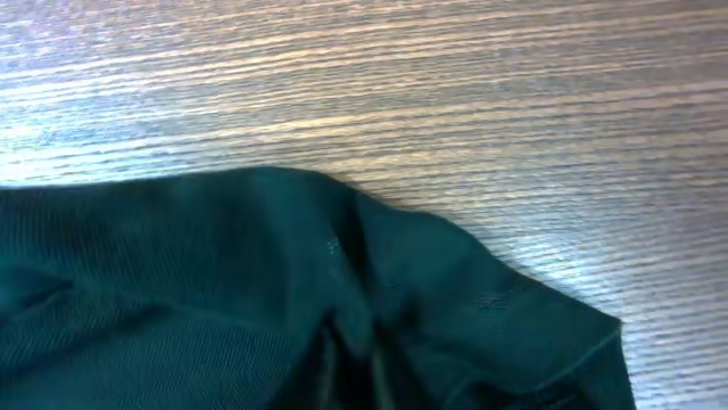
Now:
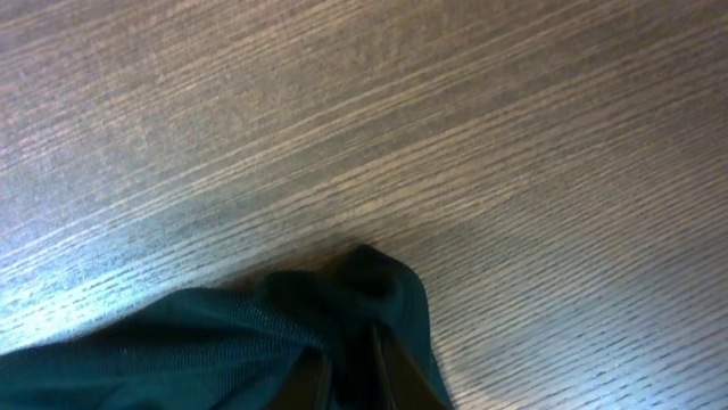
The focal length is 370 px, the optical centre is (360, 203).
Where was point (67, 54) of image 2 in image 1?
out of view
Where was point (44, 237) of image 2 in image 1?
[264, 43]
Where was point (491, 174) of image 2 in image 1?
out of view
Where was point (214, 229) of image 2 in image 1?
[507, 102]
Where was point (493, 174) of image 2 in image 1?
out of view
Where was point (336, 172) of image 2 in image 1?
[687, 78]
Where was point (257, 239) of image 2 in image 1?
[564, 133]
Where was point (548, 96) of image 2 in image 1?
out of view
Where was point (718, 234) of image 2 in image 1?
out of view
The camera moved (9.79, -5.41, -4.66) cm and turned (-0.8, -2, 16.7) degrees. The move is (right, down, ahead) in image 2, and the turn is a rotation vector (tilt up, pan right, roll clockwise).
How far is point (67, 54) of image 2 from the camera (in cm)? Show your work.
In image 1: out of view, so can't triangulate
Estimated depth ≈ 16.3 cm
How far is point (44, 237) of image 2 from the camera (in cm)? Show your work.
In image 1: (264, 43)
Lens distortion: small
Without the rotation = (264, 43) rotated by (0.8, 2, -16.7) degrees = (235, 71)
Disparity in x = 235 - 44 = 191 px
Pixels from centre = 235 - 360 = -125 px
Depth = (focal length * move right - pixels from centre * move ahead) / disparity = (370 * 9.79 - (-125) * (-4.66)) / 191 = (3622.3 - 582.5) / 191 = 3039.8 / 191 = 15.9 cm
